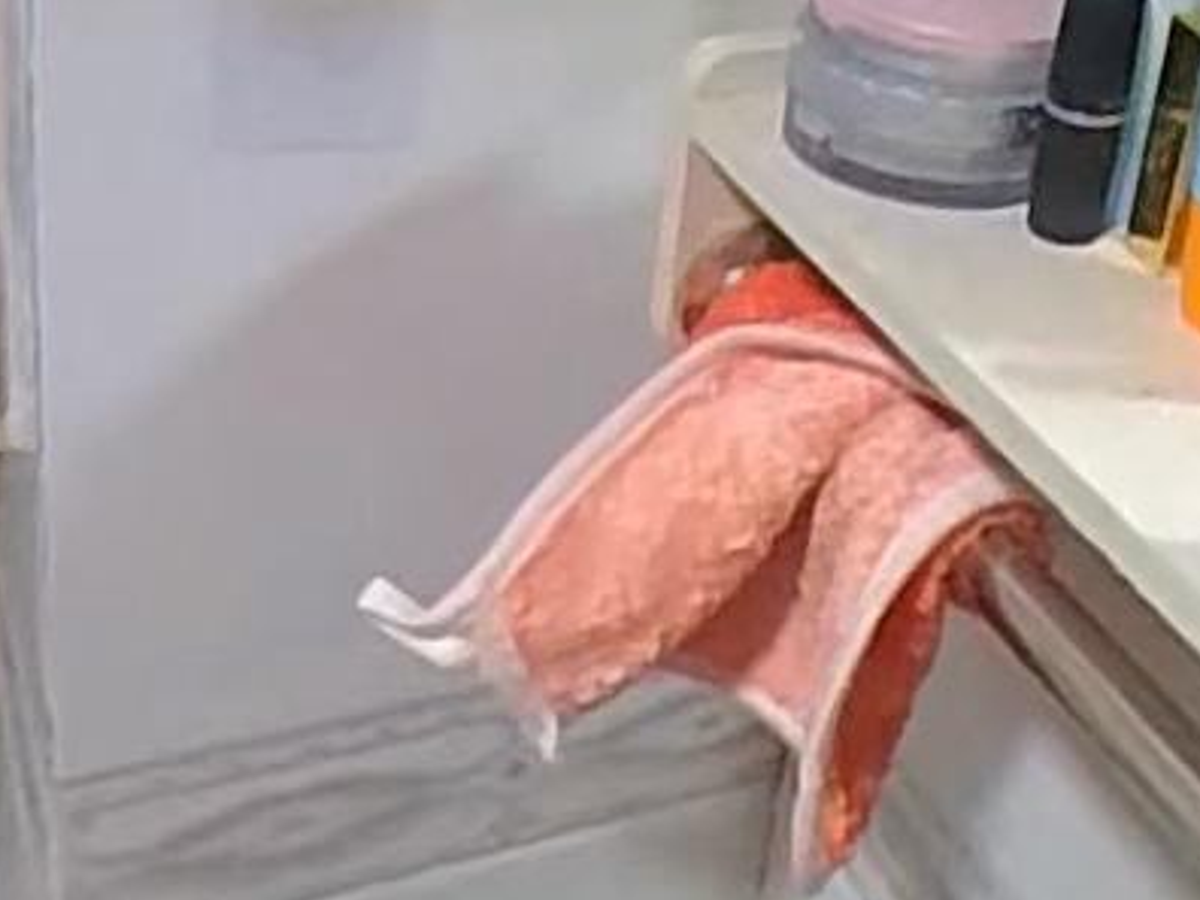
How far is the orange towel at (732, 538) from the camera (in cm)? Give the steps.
Endpoints: (535, 743), (912, 371)
Actual size ≈ 13.8 cm
Size in pixels = sqrt((912 - 535)^2 + (743 - 371)^2) = 530 px
Focal length ≈ 1960 px
Distance from the camera = focal length * actual size / size in pixels = 1960 * 13.8 / 530 = 51.0 cm
